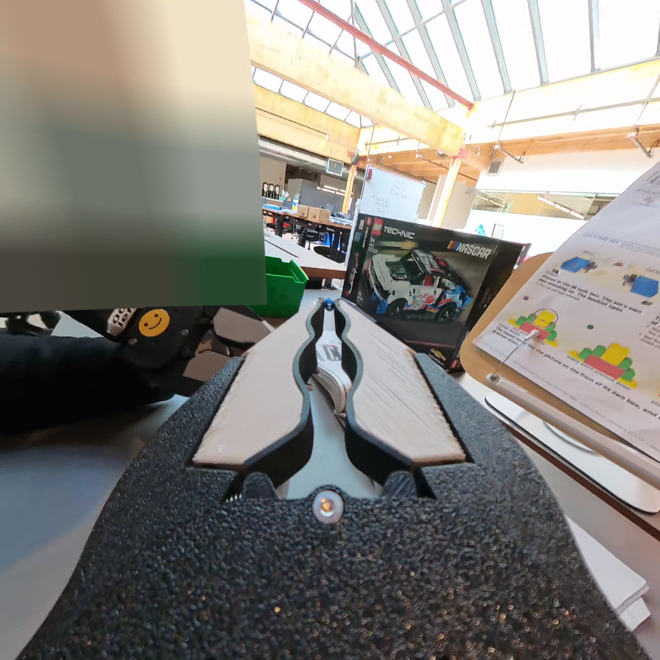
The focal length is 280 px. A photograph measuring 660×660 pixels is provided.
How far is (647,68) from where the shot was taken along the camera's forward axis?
4153 mm

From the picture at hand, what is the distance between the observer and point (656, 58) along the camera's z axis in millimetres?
4089

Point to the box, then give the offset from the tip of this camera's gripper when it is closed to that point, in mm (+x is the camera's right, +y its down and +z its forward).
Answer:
[425,285], offset (210, -84, 459)

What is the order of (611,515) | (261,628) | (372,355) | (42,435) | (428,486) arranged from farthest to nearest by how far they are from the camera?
(611,515)
(42,435)
(372,355)
(428,486)
(261,628)

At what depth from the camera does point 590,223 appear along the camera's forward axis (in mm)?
428

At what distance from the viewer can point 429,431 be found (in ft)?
0.231

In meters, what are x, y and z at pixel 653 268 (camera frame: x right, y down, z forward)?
(0.417, -0.079, 0.356)

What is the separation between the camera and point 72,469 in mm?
244

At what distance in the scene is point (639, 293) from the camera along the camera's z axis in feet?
1.162

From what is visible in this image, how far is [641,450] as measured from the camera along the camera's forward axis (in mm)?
297

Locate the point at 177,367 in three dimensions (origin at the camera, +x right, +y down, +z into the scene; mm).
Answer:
(-121, 30, 220)

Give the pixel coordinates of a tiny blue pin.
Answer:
(329,304)

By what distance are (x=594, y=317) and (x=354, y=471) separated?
1.232 feet

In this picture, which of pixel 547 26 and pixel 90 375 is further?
pixel 547 26

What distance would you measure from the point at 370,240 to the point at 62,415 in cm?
71.3

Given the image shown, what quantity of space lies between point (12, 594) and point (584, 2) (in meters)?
7.244

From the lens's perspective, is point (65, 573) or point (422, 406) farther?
point (65, 573)

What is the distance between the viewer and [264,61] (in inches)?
166.91

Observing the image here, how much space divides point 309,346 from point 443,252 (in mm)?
545
